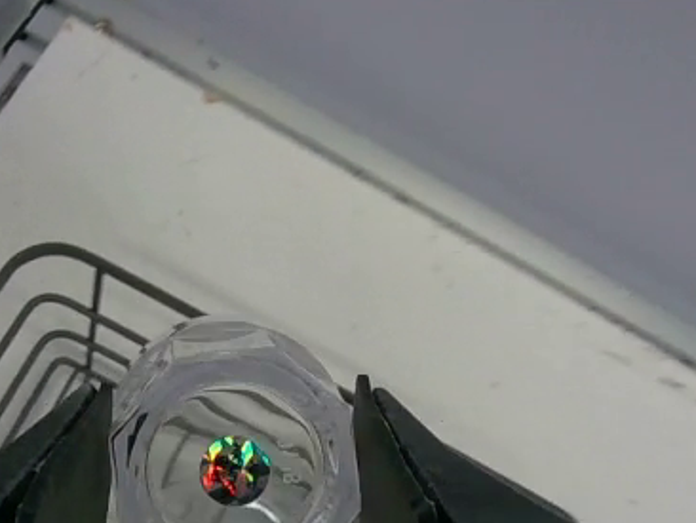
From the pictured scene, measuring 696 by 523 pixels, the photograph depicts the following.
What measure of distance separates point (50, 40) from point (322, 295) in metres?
0.209

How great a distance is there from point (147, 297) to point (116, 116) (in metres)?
0.105

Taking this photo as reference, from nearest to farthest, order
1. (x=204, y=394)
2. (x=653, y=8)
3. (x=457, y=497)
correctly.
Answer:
(x=457, y=497), (x=204, y=394), (x=653, y=8)

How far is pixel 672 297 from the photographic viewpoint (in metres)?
0.480

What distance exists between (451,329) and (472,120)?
0.379 ft

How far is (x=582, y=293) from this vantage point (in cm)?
47.3

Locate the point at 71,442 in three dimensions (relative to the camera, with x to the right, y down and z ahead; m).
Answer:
(-0.044, 0.029, 0.112)

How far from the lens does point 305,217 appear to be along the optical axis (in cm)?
42.2

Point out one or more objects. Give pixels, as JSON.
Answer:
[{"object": "clear tumbler", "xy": [232, 474]}]

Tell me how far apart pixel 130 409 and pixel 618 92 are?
0.294m

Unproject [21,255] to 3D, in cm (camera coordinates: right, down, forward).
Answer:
(-16.4, -0.3, 36.0)

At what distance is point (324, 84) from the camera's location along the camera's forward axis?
0.430 m

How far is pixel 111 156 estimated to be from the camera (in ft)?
1.294

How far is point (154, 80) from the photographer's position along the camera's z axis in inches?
16.54

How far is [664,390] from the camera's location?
46.7 centimetres

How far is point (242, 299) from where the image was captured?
392mm

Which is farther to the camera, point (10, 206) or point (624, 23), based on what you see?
point (10, 206)

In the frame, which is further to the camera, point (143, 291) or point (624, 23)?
point (143, 291)
